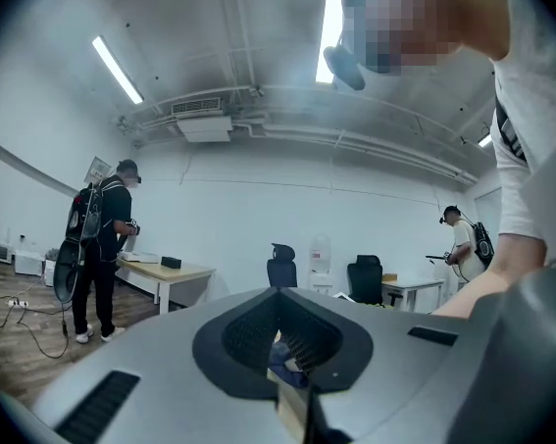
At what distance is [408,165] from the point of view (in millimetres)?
2340

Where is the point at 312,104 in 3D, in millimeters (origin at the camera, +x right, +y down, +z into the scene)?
(580, -2013, 2056)

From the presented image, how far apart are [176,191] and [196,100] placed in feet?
5.193

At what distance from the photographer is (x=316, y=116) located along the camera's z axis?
2260mm

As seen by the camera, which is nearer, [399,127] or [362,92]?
[362,92]

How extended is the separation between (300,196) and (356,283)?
150.0 cm

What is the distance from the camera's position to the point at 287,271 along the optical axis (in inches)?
54.55

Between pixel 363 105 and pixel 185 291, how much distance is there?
4311mm

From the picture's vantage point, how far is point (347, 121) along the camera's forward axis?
7.377 feet

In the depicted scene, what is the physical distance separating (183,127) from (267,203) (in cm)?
196.8

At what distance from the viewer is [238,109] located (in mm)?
1975

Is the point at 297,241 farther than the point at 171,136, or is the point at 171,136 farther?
the point at 171,136

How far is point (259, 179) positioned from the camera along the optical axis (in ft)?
7.743

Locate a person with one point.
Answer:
(102, 248)

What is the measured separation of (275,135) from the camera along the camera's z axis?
1.996 metres

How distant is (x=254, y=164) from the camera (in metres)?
2.436

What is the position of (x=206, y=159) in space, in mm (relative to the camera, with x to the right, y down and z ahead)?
(-1370, -1184, 2514)
